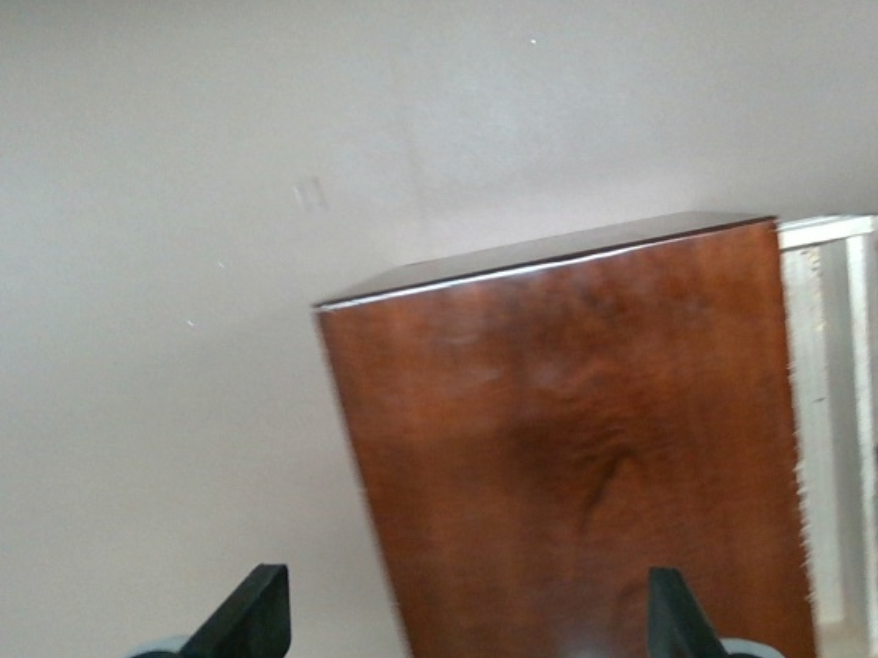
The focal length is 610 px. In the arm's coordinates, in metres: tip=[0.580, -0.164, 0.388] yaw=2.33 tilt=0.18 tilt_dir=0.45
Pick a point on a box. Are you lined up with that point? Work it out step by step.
Box: pixel (581, 487)
Where the gripper would land: (506, 378)
Gap right in the image: about 0.043 m
Gap up in the image: about -0.066 m
Image right, in the arm's axes = (cos(yaw), sin(yaw)) = (cos(2.33), sin(2.33)) = (-0.688, 0.725)
Image up, in the arm's axes = (-sin(yaw), cos(yaw)) = (-0.725, -0.688)
Move = gap right * image right + gap up * image up = 0.043 * (-0.688, 0.725) + (-0.066) * (-0.725, -0.688) = (0.018, 0.077) m
New position = tip + move = (0.580, -0.164) + (0.018, 0.077) = (0.598, -0.087) m
Distance to move = sqrt(0.018^2 + 0.077^2) = 0.079 m
Lined up (within 0.02 m)? 0.079 >= 0.02, so no
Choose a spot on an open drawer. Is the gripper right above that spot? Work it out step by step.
Open drawer: pixel (848, 440)
Where the gripper would land: (506, 378)
Gap right in the image: about 0.223 m
Gap up in the image: about -0.060 m
Image right, in the arm's axes = (cos(yaw), sin(yaw)) = (cos(2.33), sin(2.33)) = (-0.688, 0.725)
Image up, in the arm's axes = (-sin(yaw), cos(yaw)) = (-0.725, -0.688)
Move = gap right * image right + gap up * image up = 0.223 * (-0.688, 0.725) + (-0.060) * (-0.725, -0.688) = (-0.110, 0.203) m
New position = tip + move = (0.580, -0.164) + (-0.110, 0.203) = (0.470, 0.039) m
Distance to move = sqrt((-0.110)^2 + 0.203^2) = 0.231 m
Lined up (within 0.02 m)? 0.231 >= 0.02, so no
